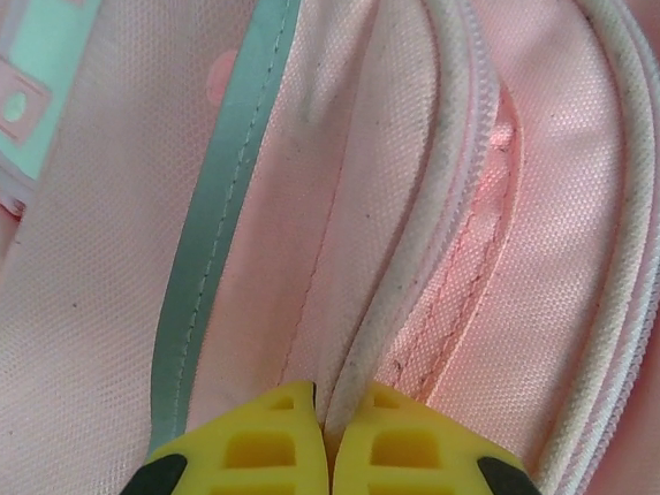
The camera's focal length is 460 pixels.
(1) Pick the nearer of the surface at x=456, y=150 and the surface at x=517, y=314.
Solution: the surface at x=456, y=150
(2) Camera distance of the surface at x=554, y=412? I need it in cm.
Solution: 9.6 cm
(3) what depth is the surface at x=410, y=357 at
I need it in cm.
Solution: 9.6 cm
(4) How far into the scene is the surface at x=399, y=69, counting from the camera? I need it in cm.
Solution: 7.9 cm
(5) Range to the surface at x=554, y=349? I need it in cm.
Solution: 9.5 cm
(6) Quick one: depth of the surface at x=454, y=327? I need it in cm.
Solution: 9.5 cm
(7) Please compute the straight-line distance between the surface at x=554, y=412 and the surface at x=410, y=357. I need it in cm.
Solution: 3.3 cm
